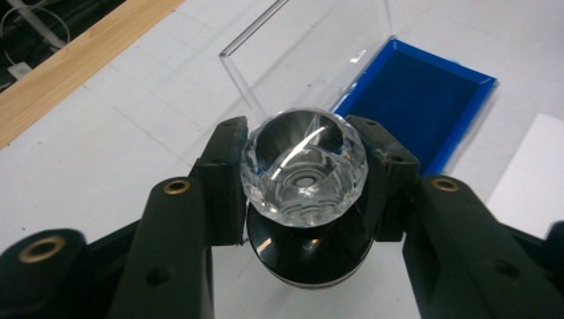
> Distance between pixel (222, 176) and pixel (200, 146) please
Give it in centimetres. Answer in JSON.
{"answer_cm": 15.3}
> Which is the more distant of pixel (222, 176) and pixel (200, 146)? Answer in JSON.
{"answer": "pixel (200, 146)"}
> Roughly how far is pixel (467, 41) from pixel (71, 137) in the actual scene? Give it in centimetres. Answer in JSON.
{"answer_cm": 34.8}
> what is distance of pixel (472, 158) to the camera
Give it in centimetres. Answer in JSON.
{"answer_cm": 19.7}
> Q: distance between pixel (539, 303) and pixel (472, 158)? Give it in centimetres. Answer in JSON.
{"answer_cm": 17.7}
